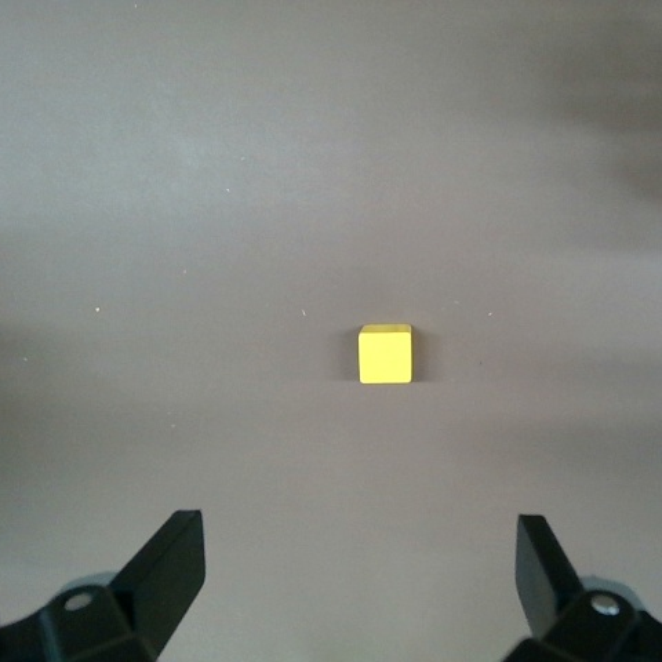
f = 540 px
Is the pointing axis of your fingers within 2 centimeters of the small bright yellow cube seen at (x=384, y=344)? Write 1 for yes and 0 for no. 1
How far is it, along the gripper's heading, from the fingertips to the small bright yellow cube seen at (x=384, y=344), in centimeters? 34.8 centimeters more.
